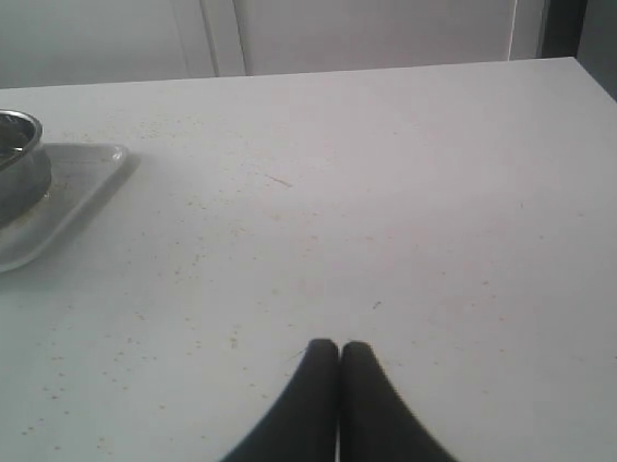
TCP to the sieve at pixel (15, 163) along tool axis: 33 centimeters
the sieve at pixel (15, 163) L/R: Left
